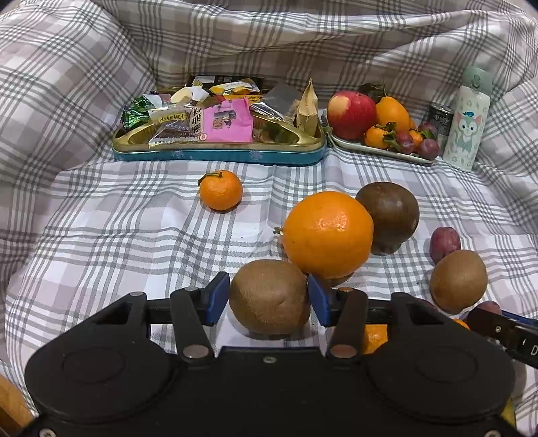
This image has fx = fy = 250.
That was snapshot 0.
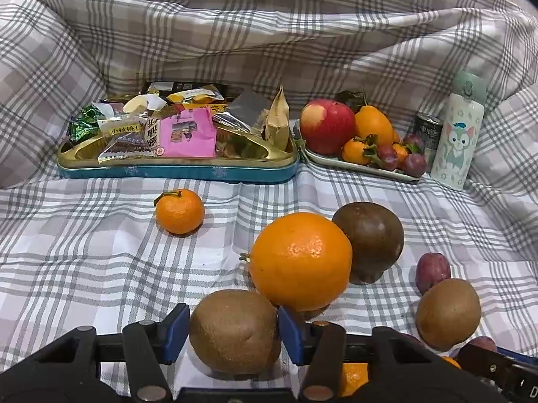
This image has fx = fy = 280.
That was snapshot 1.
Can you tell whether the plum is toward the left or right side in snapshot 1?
Right
